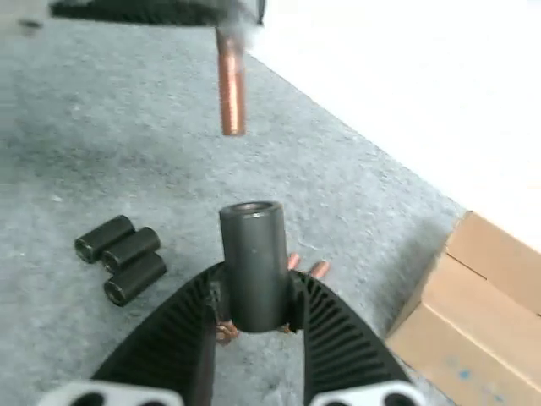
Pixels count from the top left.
Prompt: depth from camera for the dark cylindrical metal sleeve at (252,258)
(1) 112 mm (2) 234 mm
Response: 1

Prompt: What distance separates the point at (106,65) from the camera?
(1) 165 mm (2) 265 mm (3) 426 mm
Response: 3

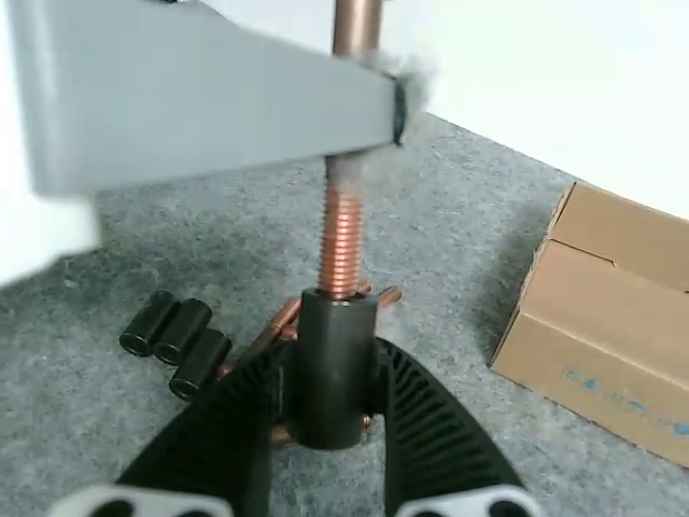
Prompt: depth from camera for the black sleeve at (336,339)
(1) 158 mm (2) 104 mm
Response: 2

Prompt: What distance separates the point at (401,182) from the camera?
(1) 408 mm (2) 111 mm (3) 213 mm (4) 58 mm
Response: 1

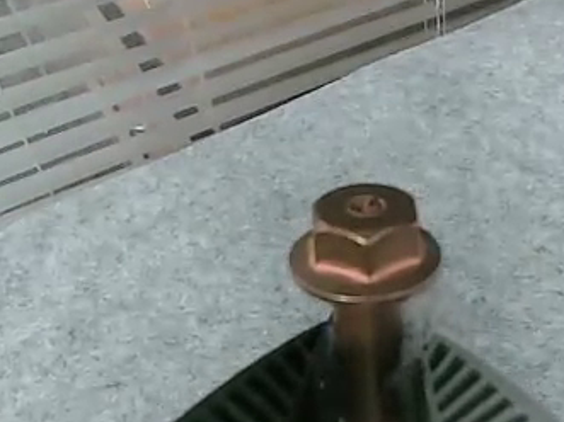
Prompt: depth from camera for the copper hex-head bolt at (367,252)
(1) 464 mm (2) 112 mm (3) 228 mm (4) 55 mm
Response: 2

Prompt: What distance separates the point at (280,210) from the camera?
(1) 449 mm (2) 761 mm
Response: 1

